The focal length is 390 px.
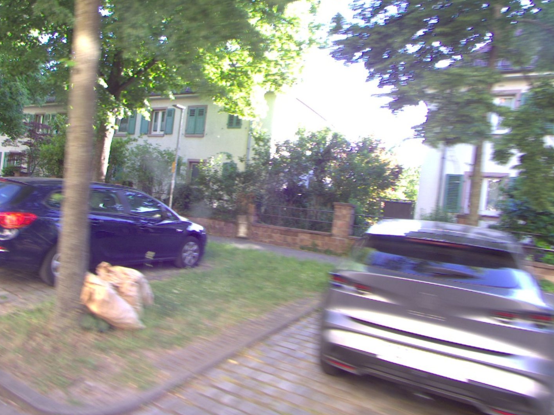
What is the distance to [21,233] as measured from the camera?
4.67 m

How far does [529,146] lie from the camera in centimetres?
846

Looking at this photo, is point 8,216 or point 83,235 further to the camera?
point 8,216

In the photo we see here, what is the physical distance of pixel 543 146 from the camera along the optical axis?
797 cm

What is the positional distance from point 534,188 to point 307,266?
16.0 feet

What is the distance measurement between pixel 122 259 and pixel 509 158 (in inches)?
316

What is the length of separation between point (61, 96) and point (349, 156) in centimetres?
1225

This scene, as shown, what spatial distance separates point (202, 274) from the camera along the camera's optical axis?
6.42 metres

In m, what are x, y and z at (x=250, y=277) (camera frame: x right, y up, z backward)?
(-0.49, -1.21, -6.85)

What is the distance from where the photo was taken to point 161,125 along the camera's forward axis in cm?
2136

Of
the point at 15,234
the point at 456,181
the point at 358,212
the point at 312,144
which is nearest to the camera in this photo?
the point at 15,234

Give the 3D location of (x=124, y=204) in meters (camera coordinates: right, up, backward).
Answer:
(-2.54, 0.06, -6.23)

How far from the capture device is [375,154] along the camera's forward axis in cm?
1794

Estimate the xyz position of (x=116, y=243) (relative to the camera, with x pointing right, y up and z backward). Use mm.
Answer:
(-2562, -552, -5943)

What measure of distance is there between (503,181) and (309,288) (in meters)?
8.05

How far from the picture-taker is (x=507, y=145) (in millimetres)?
8213

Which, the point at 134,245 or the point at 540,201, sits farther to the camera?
the point at 540,201

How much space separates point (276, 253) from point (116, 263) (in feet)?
14.7

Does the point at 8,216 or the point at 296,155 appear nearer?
the point at 8,216

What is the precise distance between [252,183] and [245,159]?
97 cm

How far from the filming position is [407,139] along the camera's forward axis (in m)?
6.08

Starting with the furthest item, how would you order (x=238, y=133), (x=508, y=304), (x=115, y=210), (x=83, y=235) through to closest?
(x=238, y=133)
(x=115, y=210)
(x=83, y=235)
(x=508, y=304)

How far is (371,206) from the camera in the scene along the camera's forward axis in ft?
59.4
